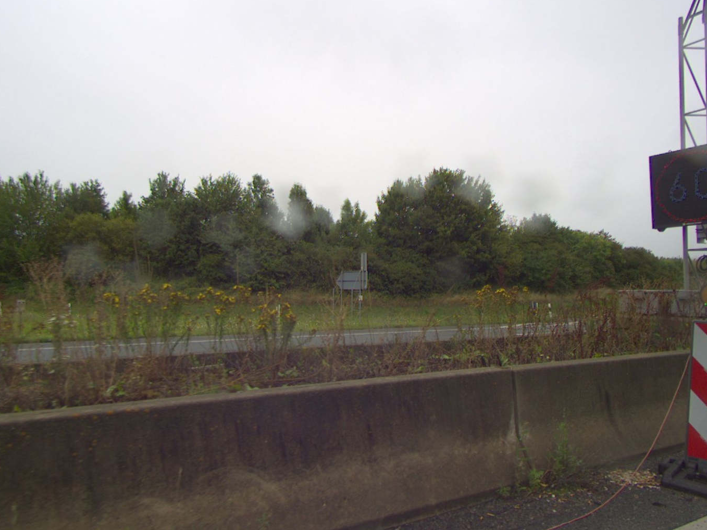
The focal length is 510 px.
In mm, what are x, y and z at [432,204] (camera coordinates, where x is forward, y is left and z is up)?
(48957, -7264, 5440)

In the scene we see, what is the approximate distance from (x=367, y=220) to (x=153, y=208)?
2166 centimetres

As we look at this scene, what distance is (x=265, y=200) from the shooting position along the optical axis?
5031 cm

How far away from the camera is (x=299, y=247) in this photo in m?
47.4

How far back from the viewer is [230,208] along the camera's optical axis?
53170 mm

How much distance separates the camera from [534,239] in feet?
170

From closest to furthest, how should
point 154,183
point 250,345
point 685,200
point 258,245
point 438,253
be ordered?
point 250,345, point 685,200, point 258,245, point 438,253, point 154,183

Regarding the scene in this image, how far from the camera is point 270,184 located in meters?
51.2

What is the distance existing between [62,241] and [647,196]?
158ft

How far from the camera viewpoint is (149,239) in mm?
44466

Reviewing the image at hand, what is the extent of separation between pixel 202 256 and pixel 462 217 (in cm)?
2377

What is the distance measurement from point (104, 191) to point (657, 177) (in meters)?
59.5

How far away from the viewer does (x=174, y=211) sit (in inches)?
1816

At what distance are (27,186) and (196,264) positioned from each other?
18.3 meters

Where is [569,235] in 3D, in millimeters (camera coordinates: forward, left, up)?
(53847, -21494, 2794)

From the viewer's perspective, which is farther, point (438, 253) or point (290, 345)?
point (438, 253)

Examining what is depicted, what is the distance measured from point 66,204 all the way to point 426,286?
119 ft

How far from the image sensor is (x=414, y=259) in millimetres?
46118

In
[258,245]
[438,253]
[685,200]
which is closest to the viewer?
[685,200]

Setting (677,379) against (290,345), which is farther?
(290,345)

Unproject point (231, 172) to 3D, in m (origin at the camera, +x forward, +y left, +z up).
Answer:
(48.49, 11.77, 8.58)

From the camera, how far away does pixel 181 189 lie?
2198 inches

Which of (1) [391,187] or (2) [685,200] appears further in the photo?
(1) [391,187]
